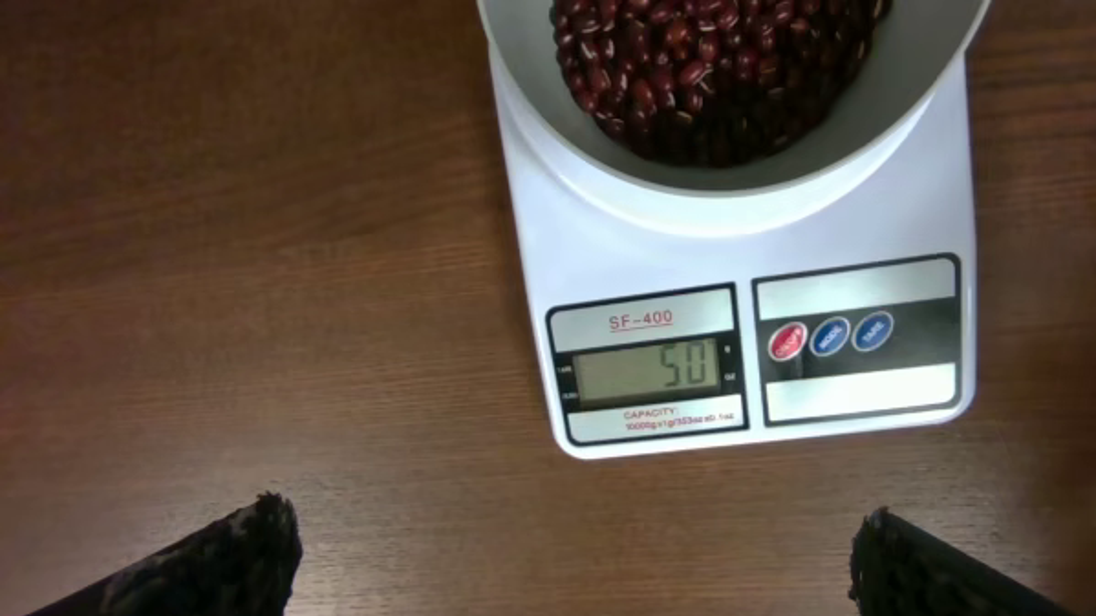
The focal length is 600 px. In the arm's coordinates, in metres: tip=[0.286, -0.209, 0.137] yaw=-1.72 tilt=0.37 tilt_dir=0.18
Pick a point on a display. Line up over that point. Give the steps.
Display: pixel (665, 371)
Where the gripper would land: (625, 383)
Offset right in the picture ~ 0.014 m
Offset up in the picture ~ 0.005 m
Picture right, in the arm's axes = (cos(yaw), sin(yaw)) = (cos(-1.72), sin(-1.72)) = (-0.149, -0.989)
Picture up, in the arm's axes = (-sin(yaw), cos(yaw)) = (0.989, -0.149)
Move = offset right * picture right + offset up * picture up = 0.014 * (-0.149, -0.989) + 0.005 * (0.989, -0.149) = (0.003, -0.015) m
New position = tip + move = (0.286, -0.209) + (0.003, -0.015) = (0.289, -0.224) m
Distance to move = sqrt(0.003**2 + (-0.015)**2) = 0.015 m
Lined up before the move (within 0.02 m)? 0.015 < 0.02, so yes
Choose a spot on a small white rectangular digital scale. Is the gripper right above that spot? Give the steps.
Small white rectangular digital scale: pixel (782, 335)
Where the gripper would land: (625, 383)
Offset right in the picture ~ 0.056 m
Offset up in the picture ~ 0.019 m
Picture right, in the arm's axes = (cos(yaw), sin(yaw)) = (cos(-1.72), sin(-1.72)) = (-0.149, -0.989)
Picture up, in the arm's axes = (-sin(yaw), cos(yaw)) = (0.989, -0.149)
Move = offset right * picture right + offset up * picture up = 0.056 * (-0.149, -0.989) + 0.019 * (0.989, -0.149) = (0.010, -0.058) m
New position = tip + move = (0.286, -0.209) + (0.010, -0.058) = (0.296, -0.267) m
Distance to move = sqrt(0.010**2 + (-0.058)**2) = 0.059 m
Lined up (within 0.02 m)? 0.059 >= 0.02, so no
